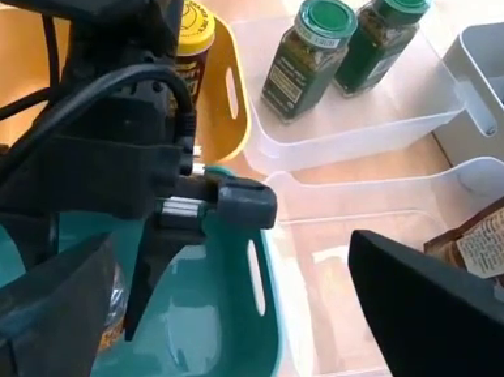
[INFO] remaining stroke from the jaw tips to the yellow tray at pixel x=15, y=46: 0.273 metres.
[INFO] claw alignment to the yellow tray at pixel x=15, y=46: 0.161 metres to the left, then 0.034 metres up.
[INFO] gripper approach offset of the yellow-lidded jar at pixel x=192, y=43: 0.210 metres.
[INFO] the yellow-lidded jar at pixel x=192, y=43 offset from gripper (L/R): 0.012 metres to the left.
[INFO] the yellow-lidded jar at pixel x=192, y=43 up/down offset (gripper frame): 0.039 metres up.
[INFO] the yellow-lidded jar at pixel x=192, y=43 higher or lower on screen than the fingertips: Higher.
